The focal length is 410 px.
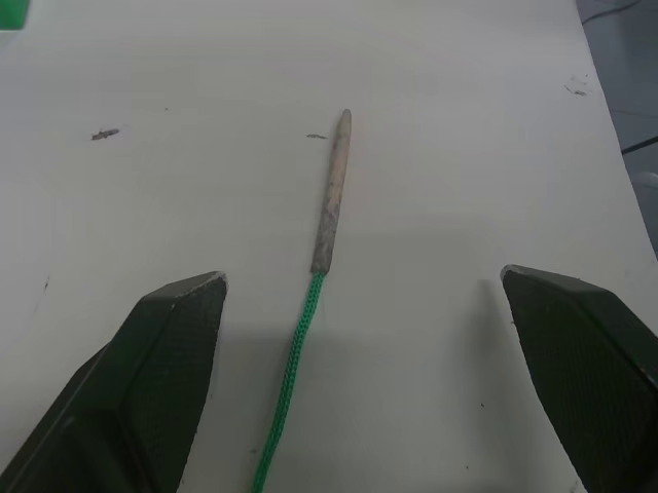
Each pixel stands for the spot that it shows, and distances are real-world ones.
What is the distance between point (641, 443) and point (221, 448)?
0.248ft

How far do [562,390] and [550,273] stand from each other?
0.084 feet

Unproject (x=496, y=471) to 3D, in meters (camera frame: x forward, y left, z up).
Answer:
(0.089, -0.037, -0.051)

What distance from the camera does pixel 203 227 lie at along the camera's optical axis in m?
0.108

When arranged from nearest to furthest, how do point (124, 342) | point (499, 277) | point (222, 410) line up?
point (124, 342)
point (222, 410)
point (499, 277)

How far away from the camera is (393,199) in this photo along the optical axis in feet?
0.386

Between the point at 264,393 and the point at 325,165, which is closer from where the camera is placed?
the point at 264,393

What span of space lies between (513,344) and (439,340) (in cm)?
1.9

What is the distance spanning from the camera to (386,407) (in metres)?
0.093

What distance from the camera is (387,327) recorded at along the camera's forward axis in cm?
10.1

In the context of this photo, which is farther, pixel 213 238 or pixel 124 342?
pixel 213 238

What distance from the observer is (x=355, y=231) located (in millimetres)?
112

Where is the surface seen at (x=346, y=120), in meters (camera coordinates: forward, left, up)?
(0.127, -0.005, 0.039)

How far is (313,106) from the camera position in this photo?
130 mm

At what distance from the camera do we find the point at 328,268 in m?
0.106

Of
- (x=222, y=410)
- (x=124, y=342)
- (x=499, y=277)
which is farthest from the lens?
(x=499, y=277)

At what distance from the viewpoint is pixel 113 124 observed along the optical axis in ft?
0.394

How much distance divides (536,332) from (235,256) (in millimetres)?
72

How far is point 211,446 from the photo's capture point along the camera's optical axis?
8.6cm

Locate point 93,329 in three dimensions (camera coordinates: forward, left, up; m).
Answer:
(0.095, 0.056, -0.020)

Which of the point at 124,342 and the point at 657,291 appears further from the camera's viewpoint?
the point at 657,291

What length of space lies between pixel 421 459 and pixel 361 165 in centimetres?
7.9

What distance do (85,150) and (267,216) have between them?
0.187 feet
